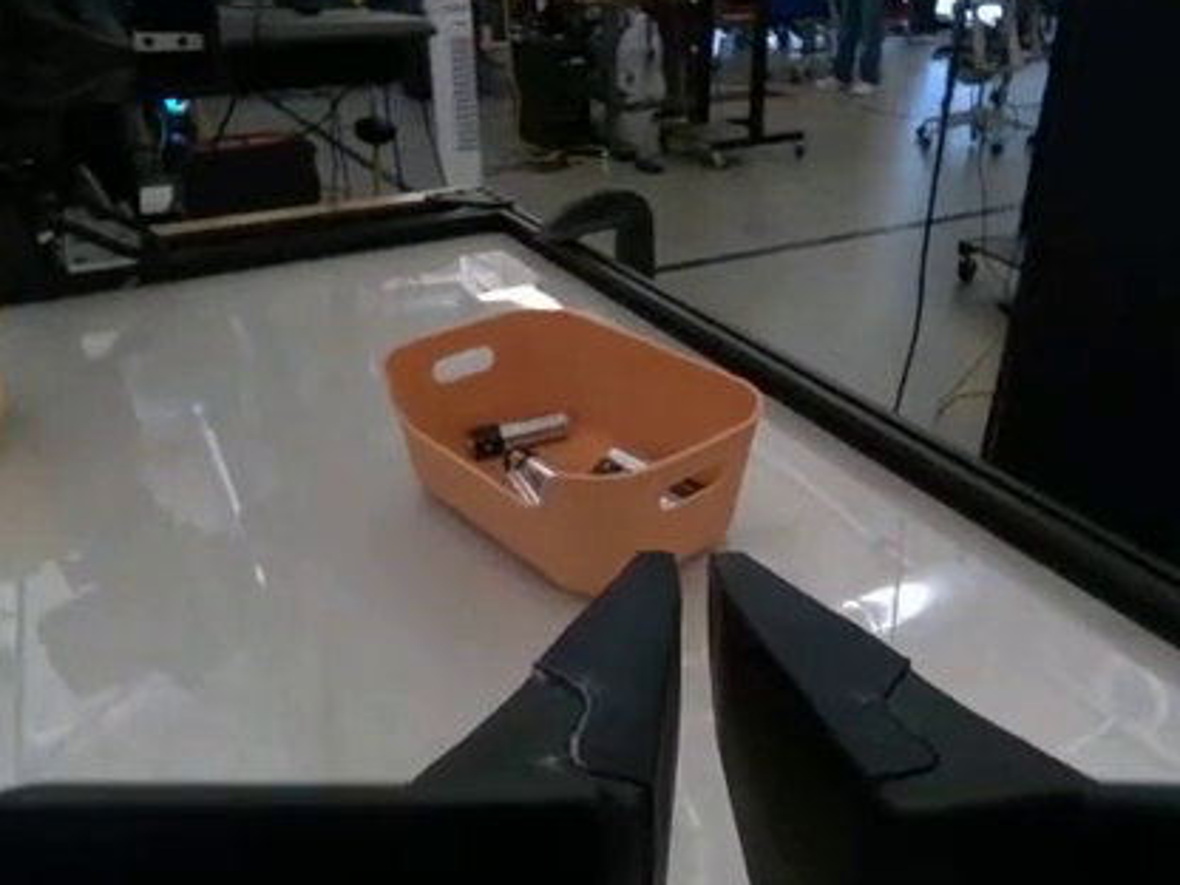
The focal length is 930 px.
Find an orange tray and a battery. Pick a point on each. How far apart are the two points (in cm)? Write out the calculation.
Orange tray: at (537, 361), depth ≈ 43.2 cm
Battery: at (497, 438), depth ≈ 41.4 cm
Offset in the image plane ≈ 3.9 cm
Depth offset = 43.2 − 41.4 = 1.8 cm
Straight-line distance = √(offset in the image plane² + depth offset²) = √(3.9² + 1.8²) = 4.3 cm
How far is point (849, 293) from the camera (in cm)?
315.1
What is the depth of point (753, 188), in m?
4.429
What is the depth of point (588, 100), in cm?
515.3
